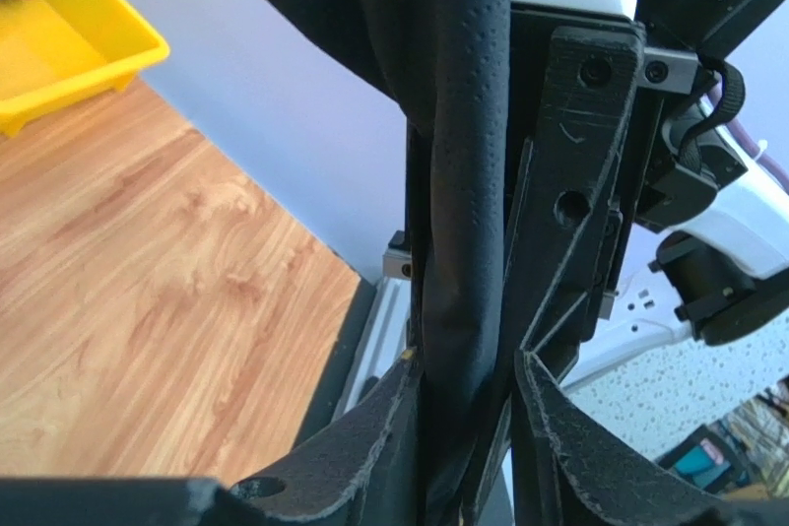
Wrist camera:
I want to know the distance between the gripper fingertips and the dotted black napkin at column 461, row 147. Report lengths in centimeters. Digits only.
6.1
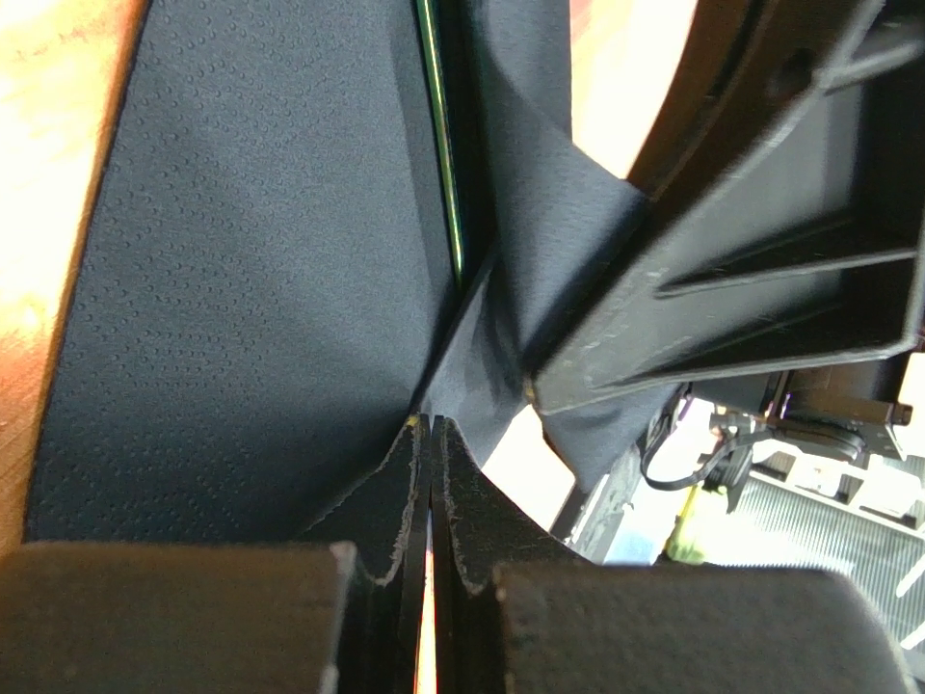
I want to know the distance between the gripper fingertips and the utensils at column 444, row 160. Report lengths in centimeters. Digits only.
6.2
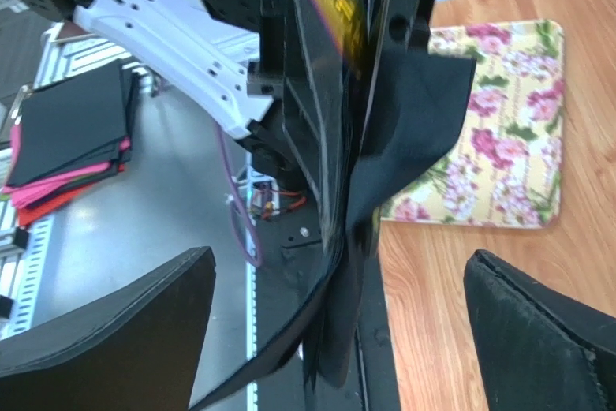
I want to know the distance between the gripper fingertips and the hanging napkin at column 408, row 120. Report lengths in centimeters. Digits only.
5.0
